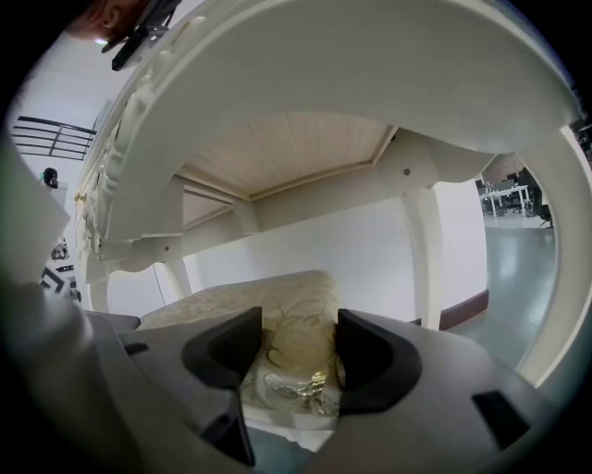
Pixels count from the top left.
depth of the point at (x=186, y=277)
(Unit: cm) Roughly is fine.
50 cm
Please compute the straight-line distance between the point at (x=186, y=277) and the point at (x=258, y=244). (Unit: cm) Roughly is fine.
37 cm
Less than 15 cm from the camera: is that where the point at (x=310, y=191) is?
No
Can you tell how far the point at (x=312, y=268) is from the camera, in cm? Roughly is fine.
46 cm
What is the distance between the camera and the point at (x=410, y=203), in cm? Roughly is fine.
34 cm
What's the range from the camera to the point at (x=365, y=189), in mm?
324 mm
